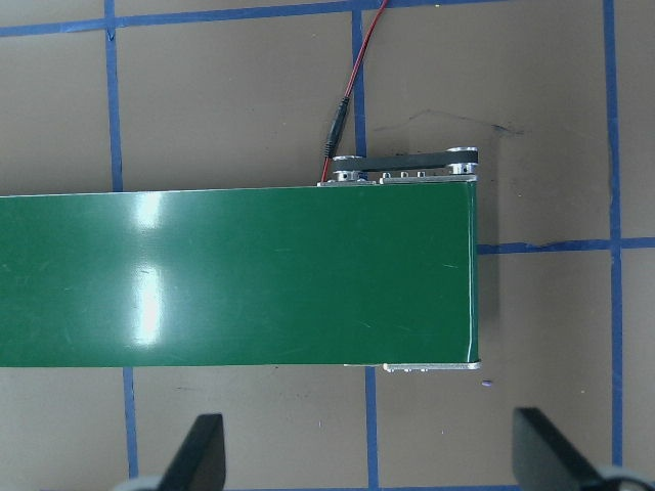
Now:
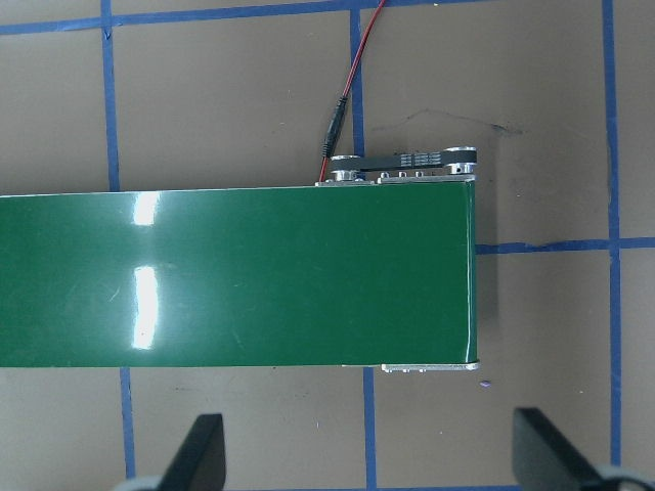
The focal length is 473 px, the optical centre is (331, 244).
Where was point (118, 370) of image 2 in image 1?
[121, 370]
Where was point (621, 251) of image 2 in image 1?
[622, 251]
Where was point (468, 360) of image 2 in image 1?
[469, 360]
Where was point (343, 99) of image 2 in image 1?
[345, 100]
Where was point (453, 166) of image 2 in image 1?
[455, 166]
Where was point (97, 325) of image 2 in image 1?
[100, 325]
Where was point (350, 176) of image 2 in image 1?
[352, 176]
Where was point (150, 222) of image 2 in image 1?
[154, 222]
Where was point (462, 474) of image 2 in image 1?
[463, 473]
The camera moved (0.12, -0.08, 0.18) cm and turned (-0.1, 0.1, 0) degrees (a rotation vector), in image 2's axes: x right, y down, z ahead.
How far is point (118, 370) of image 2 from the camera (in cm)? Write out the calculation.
Same point in image 1: (121, 370)
Lens distortion: small
Without the rotation = (121, 370) rotated by (0.1, -0.1, 0) degrees = (120, 369)
Shift in x = 120 - 118 = 2 px, too small to triangulate
Estimated depth ≈ 47.7 cm
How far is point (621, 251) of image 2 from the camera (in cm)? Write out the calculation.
Same point in image 1: (622, 251)
Lens distortion: small
Without the rotation = (622, 251) rotated by (0.1, -0.1, 0) degrees = (621, 250)
Shift in y = 250 - 251 = -1 px, too small to triangulate
Estimated depth ≈ 45.2 cm
